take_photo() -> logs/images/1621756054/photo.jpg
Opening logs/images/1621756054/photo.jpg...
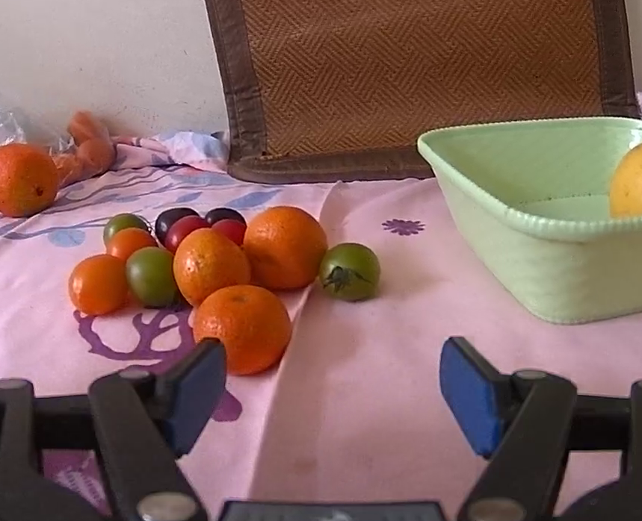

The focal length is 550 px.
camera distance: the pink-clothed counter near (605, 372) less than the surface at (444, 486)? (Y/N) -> N
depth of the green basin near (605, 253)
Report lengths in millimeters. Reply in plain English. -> The estimated depth of the green basin near (605, 253) from the camera is 196 mm.
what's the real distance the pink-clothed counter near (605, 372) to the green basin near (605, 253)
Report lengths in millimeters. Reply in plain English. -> The distance separating the pink-clothed counter near (605, 372) and the green basin near (605, 253) is roughly 46 mm.
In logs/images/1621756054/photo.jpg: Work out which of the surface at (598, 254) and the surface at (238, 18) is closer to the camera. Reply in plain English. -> Checking the surface at (598, 254) against the surface at (238, 18), the one with less depth is the surface at (598, 254).
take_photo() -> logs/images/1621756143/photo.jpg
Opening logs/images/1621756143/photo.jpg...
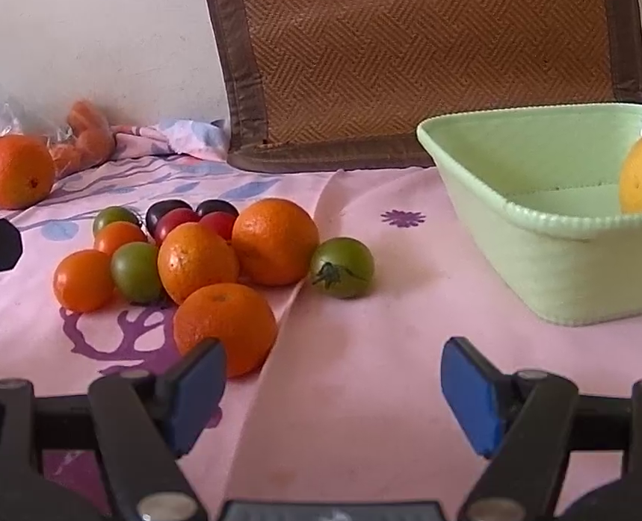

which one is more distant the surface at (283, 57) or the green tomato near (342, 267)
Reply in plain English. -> When the surface at (283, 57) and the green tomato near (342, 267) are compared by camera distance, the farther is the surface at (283, 57).
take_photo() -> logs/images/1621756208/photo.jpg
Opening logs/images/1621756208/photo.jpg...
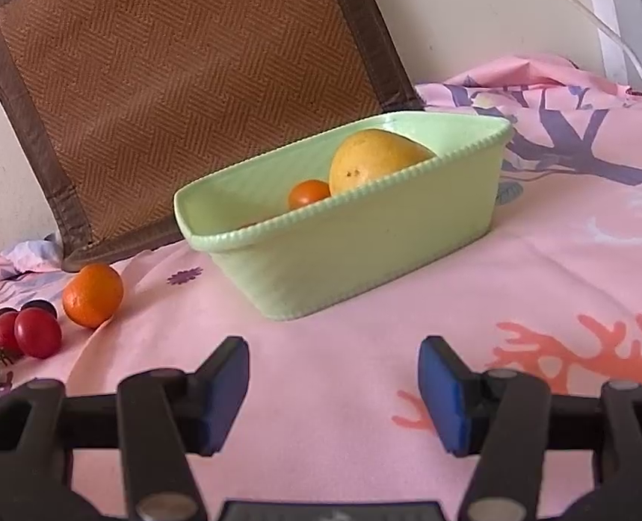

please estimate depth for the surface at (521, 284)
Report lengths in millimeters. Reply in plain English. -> The surface at (521, 284) lies at roughly 229 mm from the camera.
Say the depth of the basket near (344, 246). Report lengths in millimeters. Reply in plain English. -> The picture puts the basket near (344, 246) at a depth of 247 mm.
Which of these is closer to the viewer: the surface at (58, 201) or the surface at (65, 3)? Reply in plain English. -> Of the surface at (58, 201) and the surface at (65, 3), the shallower in depth is the surface at (65, 3).
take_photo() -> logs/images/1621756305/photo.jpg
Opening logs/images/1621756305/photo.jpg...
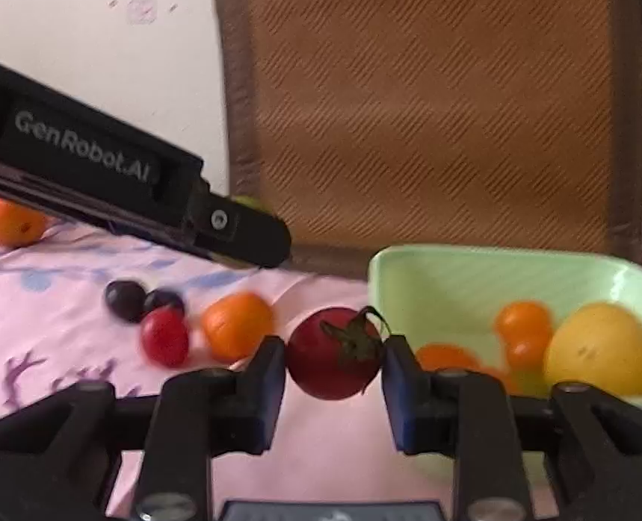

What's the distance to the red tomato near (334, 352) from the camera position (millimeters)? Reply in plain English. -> The camera sees the red tomato near (334, 352) at a depth of 137 mm.
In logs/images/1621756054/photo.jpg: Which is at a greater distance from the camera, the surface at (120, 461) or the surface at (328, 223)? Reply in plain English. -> Of the surface at (120, 461) and the surface at (328, 223), the one sitting further away is the surface at (328, 223).
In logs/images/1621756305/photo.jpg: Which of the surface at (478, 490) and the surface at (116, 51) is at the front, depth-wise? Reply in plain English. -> Comparing how far the surface at (478, 490) and the surface at (116, 51) are from the camera, the nearer is the surface at (478, 490).
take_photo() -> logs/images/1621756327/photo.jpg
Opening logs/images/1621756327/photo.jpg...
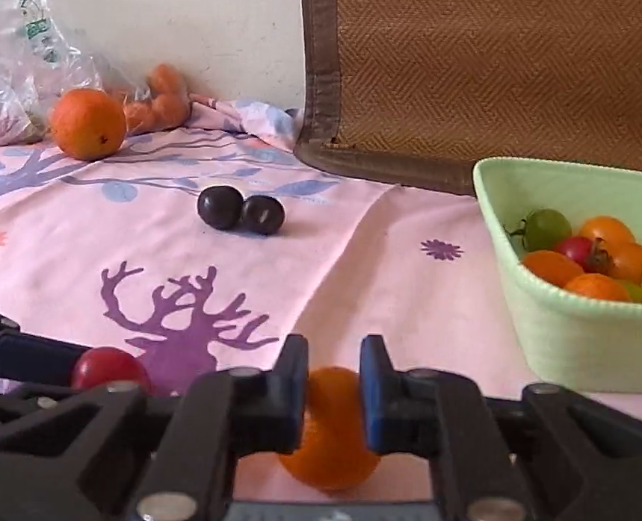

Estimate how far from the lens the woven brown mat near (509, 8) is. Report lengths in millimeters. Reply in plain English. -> The woven brown mat near (509, 8) has a depth from the camera of 421 mm.
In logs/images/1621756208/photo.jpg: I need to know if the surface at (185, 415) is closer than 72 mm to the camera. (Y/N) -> N
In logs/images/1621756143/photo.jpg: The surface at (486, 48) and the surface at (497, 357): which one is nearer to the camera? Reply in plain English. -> Weighing the surface at (486, 48) against the surface at (497, 357) for camera distance, the nearer is the surface at (497, 357).
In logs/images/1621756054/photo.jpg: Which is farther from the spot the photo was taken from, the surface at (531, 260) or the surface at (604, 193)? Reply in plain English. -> Ranking the surface at (531, 260) and the surface at (604, 193) by depth, the farther comes out as the surface at (604, 193).
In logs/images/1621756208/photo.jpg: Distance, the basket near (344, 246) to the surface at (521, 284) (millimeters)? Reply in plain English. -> The segment joining the basket near (344, 246) and the surface at (521, 284) has a length of 80 mm.
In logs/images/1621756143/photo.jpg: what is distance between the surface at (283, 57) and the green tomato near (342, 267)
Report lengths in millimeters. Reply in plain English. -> The straight-line distance between the surface at (283, 57) and the green tomato near (342, 267) is 315 mm.
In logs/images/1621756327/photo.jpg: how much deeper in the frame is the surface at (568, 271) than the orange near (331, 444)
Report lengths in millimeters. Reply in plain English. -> Relative to the camera, the surface at (568, 271) is deeper than the orange near (331, 444) by 102 mm.
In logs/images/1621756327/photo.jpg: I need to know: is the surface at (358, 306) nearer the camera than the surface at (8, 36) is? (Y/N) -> Y
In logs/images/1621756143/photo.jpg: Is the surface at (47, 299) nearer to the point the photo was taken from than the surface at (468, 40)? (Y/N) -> Y
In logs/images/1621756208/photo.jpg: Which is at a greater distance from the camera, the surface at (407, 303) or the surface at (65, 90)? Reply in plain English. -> Of the surface at (407, 303) and the surface at (65, 90), the more distant from the viewpoint is the surface at (65, 90).
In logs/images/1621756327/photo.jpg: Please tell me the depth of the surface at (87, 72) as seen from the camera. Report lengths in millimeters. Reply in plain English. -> The range from the camera to the surface at (87, 72) is 467 mm.
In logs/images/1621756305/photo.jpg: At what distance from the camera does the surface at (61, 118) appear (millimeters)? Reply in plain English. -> The range from the camera to the surface at (61, 118) is 108 mm.
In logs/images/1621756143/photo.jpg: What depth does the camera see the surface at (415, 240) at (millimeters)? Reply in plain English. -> The distance from the camera to the surface at (415, 240) is 291 mm.
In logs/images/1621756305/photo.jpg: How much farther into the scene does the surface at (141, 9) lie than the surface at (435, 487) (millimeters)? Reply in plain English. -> The distance from the camera to the surface at (141, 9) minus the distance to the surface at (435, 487) comes out to 316 mm.
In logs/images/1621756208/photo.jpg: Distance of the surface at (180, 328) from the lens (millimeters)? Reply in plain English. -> The depth of the surface at (180, 328) is 289 mm.
